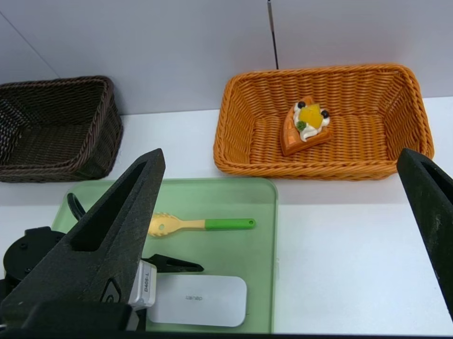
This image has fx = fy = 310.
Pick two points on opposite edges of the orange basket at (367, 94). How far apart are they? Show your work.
Real size ≈ 29.5 cm
Opposite edges: (217, 129), (426, 119)
Size in the image = √((426 - 217)² + (129 - 119)²) = 209 px
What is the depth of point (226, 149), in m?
0.456
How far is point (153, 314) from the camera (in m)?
0.397
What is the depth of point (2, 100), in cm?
60.1
